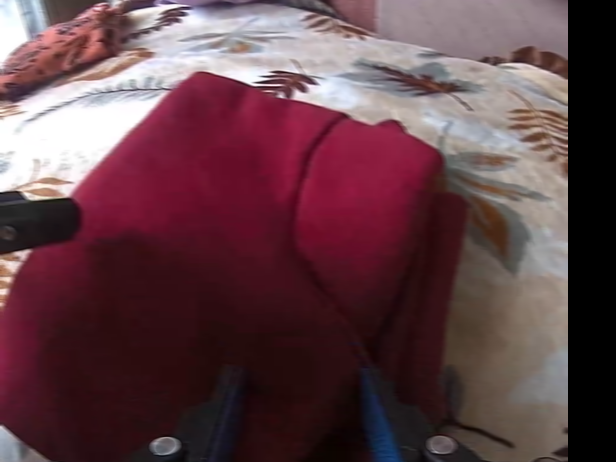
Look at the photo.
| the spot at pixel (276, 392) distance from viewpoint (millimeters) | 106 |
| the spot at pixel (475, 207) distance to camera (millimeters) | 240 |
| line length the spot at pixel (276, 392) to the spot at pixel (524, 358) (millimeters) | 142 |
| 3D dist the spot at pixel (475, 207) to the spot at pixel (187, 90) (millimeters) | 220 |
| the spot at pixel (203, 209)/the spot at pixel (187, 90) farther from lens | spot at pixel (187, 90) |
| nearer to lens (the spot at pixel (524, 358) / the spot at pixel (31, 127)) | spot at pixel (524, 358) |
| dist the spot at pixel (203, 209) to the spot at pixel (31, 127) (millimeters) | 366 |
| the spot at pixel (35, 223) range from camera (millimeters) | 117 |
